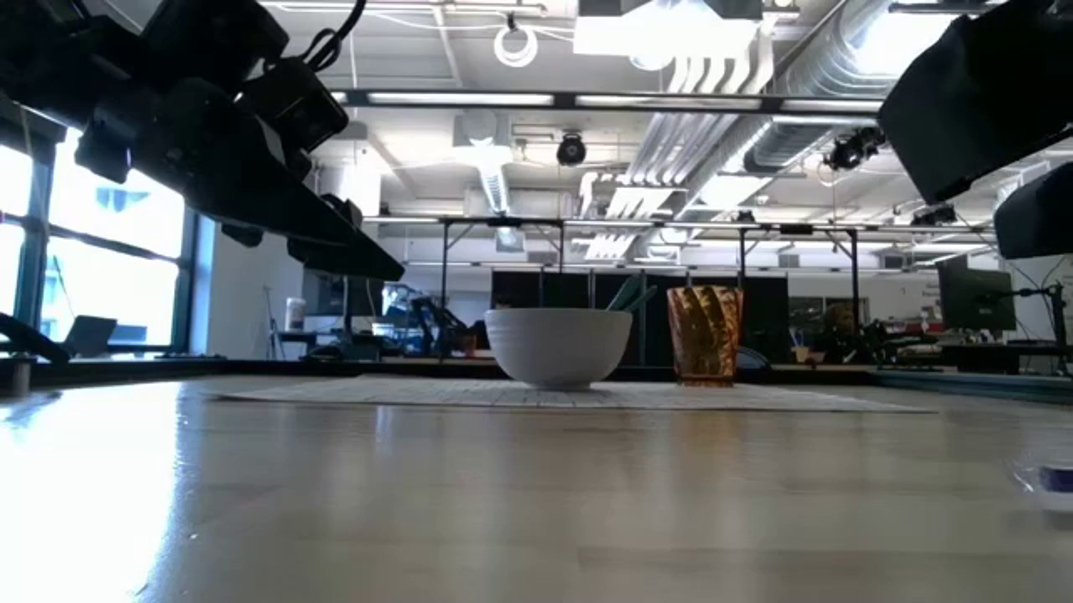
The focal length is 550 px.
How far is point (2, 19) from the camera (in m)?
0.36
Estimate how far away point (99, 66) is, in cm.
36.0
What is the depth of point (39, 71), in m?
0.34
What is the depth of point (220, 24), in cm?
35.1
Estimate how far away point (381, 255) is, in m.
0.38
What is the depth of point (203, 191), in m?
0.28
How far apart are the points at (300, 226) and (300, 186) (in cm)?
2.2
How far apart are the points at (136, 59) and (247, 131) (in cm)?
15.9
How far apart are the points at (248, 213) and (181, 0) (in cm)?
17.6
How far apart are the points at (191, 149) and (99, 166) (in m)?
0.15
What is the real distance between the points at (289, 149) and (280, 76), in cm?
4.7
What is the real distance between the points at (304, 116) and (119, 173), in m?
0.14
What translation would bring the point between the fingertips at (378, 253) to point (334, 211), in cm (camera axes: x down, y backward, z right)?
-1.9, 4.3, -1.1
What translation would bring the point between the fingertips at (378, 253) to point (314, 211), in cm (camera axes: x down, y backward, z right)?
-1.9, 4.5, -2.1
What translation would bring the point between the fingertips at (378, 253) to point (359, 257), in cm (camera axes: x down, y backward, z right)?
-0.2, -4.6, -2.6
